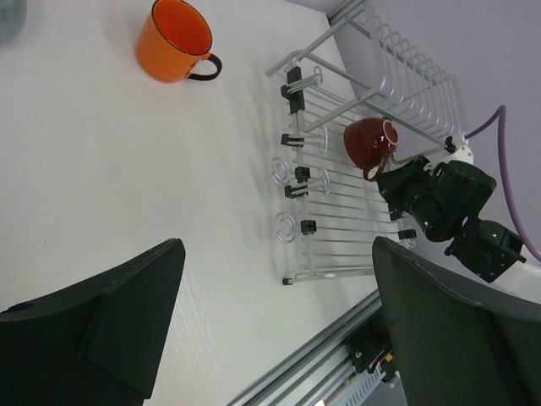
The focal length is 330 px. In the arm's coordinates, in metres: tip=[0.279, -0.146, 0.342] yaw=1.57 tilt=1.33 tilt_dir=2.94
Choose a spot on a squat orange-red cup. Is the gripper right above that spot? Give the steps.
Squat orange-red cup: at (164, 46)
Where the gripper would land: (106, 301)
Error right in the picture ≈ -0.009 m (measured parallel to the ground, though from here the point appears right of the landing spot)
Error up in the picture ≈ 0.323 m
Picture right, in the arm's axes = (cos(yaw), sin(yaw)) = (cos(1.57), sin(1.57)) = (0.001, 1.000)
Picture up, in the arm's axes = (-sin(yaw), cos(yaw)) = (-1.000, 0.001)
Move = error right * picture right + error up * picture up = -0.009 * (0.001, 1.000) + 0.323 * (-1.000, 0.001) = (-0.323, -0.009) m
New position = tip + move = (0.279, -0.146) + (-0.323, -0.009) = (-0.044, -0.155) m
Distance to move = sqrt((-0.323)^2 + (-0.009)^2) = 0.323 m
Lined up (within 0.02 m)? 0.323 >= 0.02, so no
